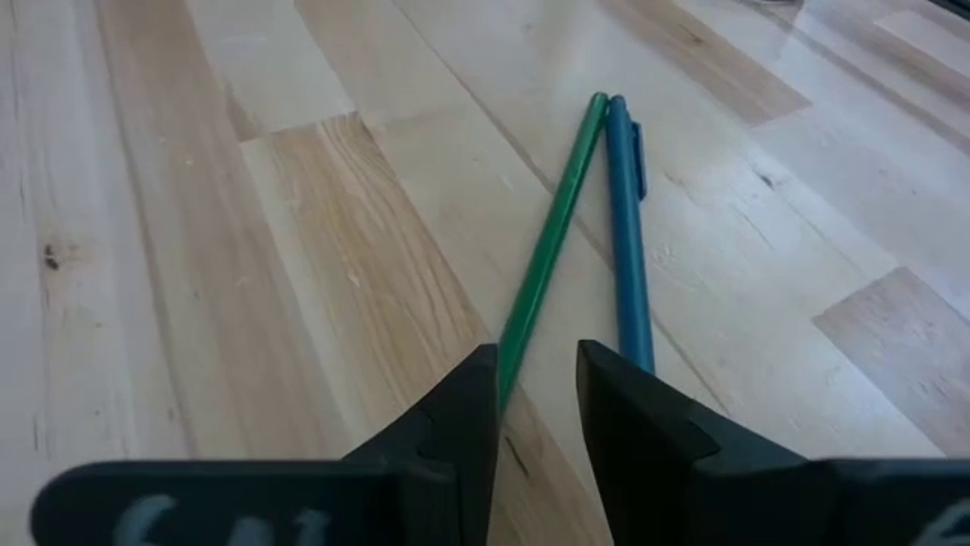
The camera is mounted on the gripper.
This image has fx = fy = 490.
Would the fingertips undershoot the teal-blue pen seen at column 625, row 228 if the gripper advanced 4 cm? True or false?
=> True
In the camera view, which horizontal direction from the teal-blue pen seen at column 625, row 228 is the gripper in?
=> Left
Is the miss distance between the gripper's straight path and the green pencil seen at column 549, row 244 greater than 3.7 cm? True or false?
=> False
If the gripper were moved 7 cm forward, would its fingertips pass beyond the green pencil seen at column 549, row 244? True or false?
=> True
